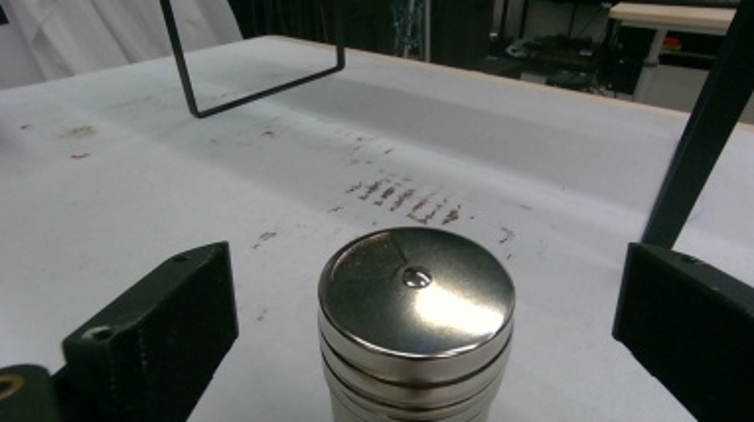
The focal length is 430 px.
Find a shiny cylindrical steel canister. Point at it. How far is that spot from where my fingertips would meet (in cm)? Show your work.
Where the fingertips would meet: pixel (418, 260), depth ≈ 11.2 cm
Shiny cylindrical steel canister: pixel (415, 288), depth ≈ 8.9 cm
Forward = object depth − fingertip depth = 8.9 − 11.2 = -2.3 cm
Right of the fingertips ≈ -0.2 cm
Down from the fingertips ≈ 0.5 cm
Distance = √(forward² + right² + down²) = √((-2.3)² + (-0.2)² + 0.5²) = 2.4 cm
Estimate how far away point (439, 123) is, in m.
0.37
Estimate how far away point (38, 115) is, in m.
0.38
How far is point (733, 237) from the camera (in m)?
0.23
